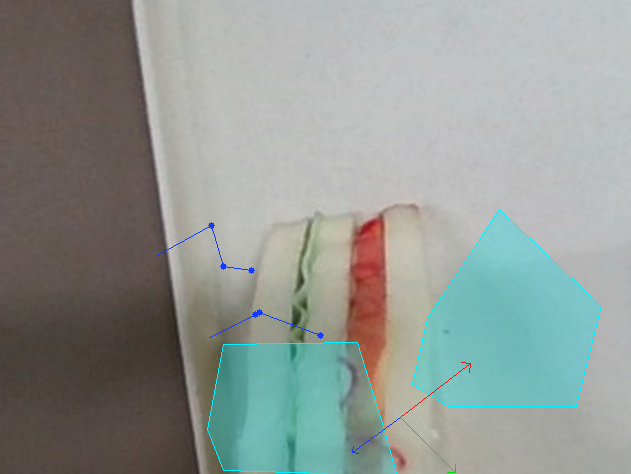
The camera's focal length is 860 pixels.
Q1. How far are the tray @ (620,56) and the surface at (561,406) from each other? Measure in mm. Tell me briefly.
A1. Looks like 110 mm.

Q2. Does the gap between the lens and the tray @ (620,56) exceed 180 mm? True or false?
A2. true

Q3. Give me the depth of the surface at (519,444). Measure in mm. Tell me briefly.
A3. Close to 271 mm.

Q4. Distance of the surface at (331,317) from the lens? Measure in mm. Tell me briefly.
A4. About 238 mm from the camera.

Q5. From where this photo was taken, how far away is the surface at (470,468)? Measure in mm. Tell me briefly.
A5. Around 273 mm.

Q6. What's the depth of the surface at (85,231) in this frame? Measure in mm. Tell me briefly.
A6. Estimated at 285 mm.

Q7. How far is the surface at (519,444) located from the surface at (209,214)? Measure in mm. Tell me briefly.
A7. Approximately 124 mm.

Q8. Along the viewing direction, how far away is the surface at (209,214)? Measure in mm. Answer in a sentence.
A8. The camera is 279 mm from the surface at (209,214).

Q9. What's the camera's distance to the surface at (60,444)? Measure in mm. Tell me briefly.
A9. Approximately 290 mm.

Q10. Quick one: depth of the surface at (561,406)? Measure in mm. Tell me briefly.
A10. Somewhere near 268 mm.

